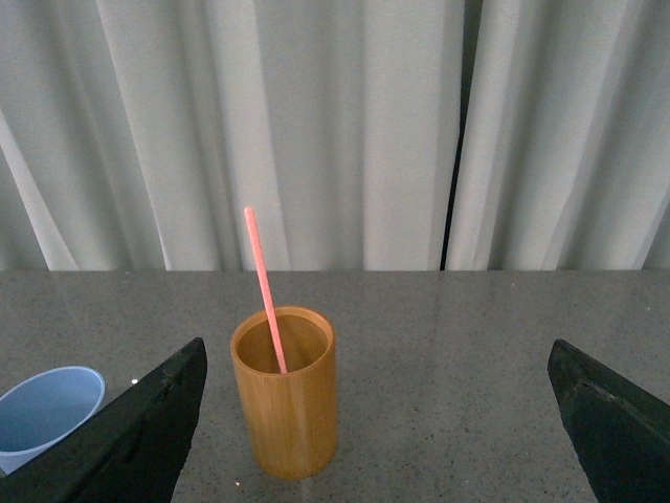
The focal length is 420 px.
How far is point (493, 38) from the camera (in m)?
0.47
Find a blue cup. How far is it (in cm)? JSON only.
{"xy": [45, 414], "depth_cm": 32.8}
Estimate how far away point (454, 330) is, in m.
0.52
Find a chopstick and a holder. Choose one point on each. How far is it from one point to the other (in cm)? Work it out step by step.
Chopstick: at (264, 286), depth ≈ 34.0 cm
Holder: at (285, 398), depth ≈ 29.8 cm
Gap across the image ≈ 8.0 cm
Depth gap = 34.0 - 29.8 = 4.2 cm
Straight-line distance = sqrt(gap across the image^2 + depth gap^2) = sqrt(8.0^2 + 4.2^2) = 9.0 cm
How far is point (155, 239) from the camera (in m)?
0.64
